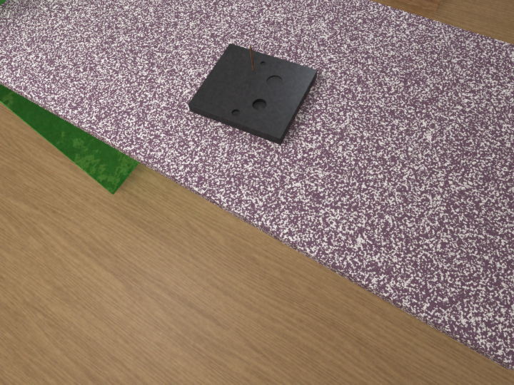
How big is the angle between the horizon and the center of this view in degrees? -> 66
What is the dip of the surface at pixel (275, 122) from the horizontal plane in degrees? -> 0
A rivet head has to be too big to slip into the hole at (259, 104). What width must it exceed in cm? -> 3
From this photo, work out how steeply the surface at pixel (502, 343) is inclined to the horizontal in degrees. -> 0
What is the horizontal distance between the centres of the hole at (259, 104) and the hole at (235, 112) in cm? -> 5
